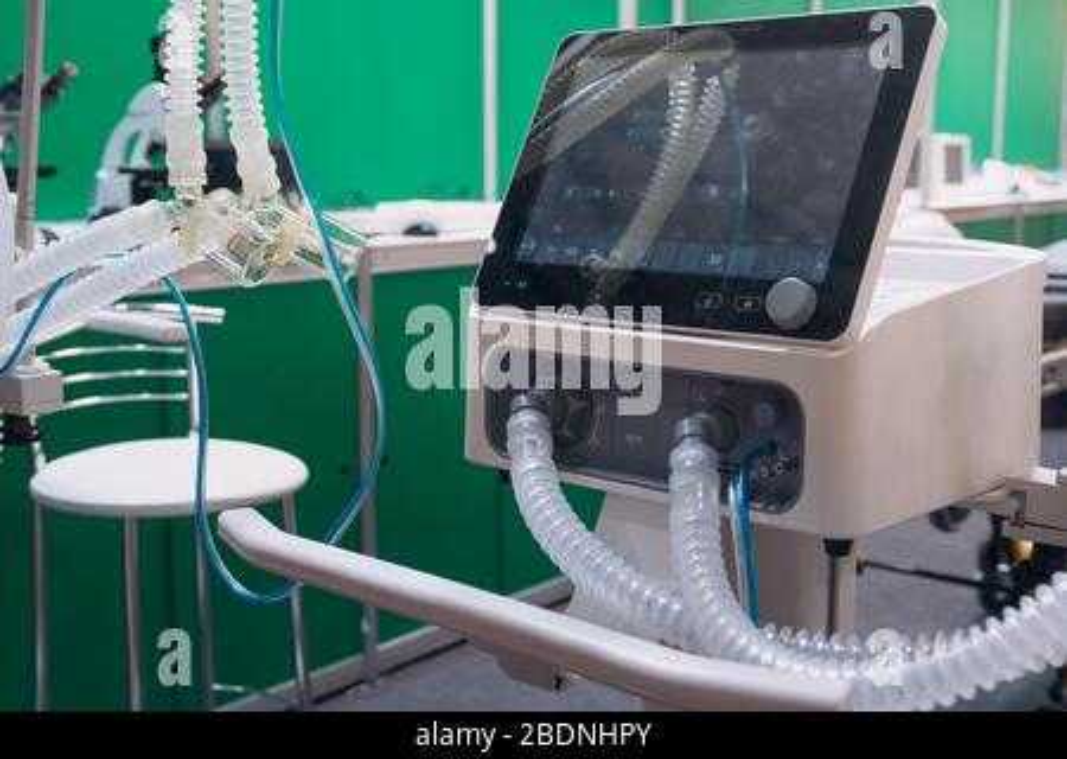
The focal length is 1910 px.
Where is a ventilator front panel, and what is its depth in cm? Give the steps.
Position in the image: (714, 174)
Edges: (482, 269), (914, 98)
Size in the image = sqrt((914 - 482)**2 + (269 - 98)**2) = 465 px
Actual size ~ 34.3 cm
Depth = focal length * actual size / size in the image = 1910 * 34.3 / 465 = 140.9 cm
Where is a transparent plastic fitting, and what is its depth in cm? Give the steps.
Position in the image: (262, 238)
Edges: (181, 228), (361, 250)
Size in the image = sqrt((361 - 181)**2 + (250 - 228)**2) = 181 px
Actual size ~ 13.4 cm
Depth = focal length * actual size / size in the image = 1910 * 13.4 / 181 = 141.4 cm
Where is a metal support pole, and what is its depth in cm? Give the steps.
Position in the image: (366, 461)
Edges: (366, 257), (371, 679)
Size in the image = sqrt((371 - 366)**2 + (679 - 257)**2) = 422 px
Actual size ~ 76.1 cm
Depth = focal length * actual size / size in the image = 1910 * 76.1 / 422 = 344.4 cm
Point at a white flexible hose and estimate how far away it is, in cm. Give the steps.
Position in the image: (582, 544)
Edges: (508, 421), (672, 643)
Size in the image = sqrt((672 - 508)**2 + (643 - 421)**2) = 276 px
Actual size ~ 20.2 cm
Depth = focal length * actual size / size in the image = 1910 * 20.2 / 276 = 139.8 cm
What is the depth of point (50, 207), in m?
3.391
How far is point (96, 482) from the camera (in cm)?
251.4
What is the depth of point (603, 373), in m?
1.444
